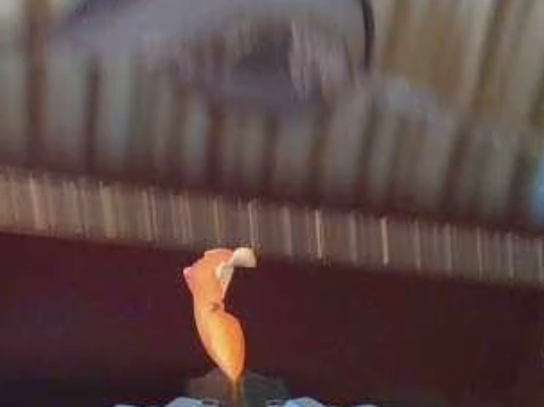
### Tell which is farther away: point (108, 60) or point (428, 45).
point (428, 45)

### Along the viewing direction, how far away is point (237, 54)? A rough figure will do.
about 1.7m

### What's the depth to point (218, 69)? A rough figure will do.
about 1.7m

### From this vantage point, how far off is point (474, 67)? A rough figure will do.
about 2.7m

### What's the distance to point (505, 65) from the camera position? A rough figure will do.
about 2.8m

